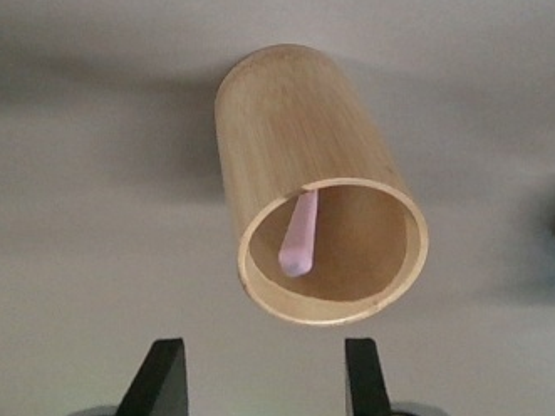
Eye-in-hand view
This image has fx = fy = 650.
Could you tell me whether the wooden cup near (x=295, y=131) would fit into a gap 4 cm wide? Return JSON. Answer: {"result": false}
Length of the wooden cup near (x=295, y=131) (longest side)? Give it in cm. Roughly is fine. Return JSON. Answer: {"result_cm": 14}
